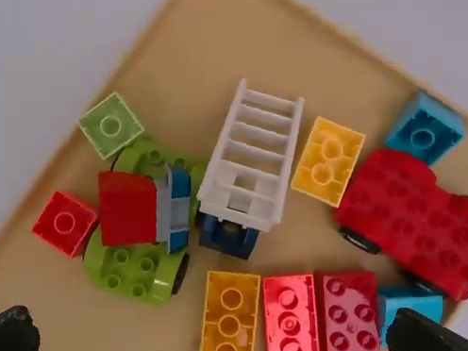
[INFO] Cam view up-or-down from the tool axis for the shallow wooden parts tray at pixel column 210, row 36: Up
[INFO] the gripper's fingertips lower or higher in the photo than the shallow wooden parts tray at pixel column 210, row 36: Lower
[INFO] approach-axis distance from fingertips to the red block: 10.0 cm
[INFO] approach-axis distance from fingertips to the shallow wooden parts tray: 20.8 cm
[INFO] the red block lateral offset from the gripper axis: 5.1 cm to the right
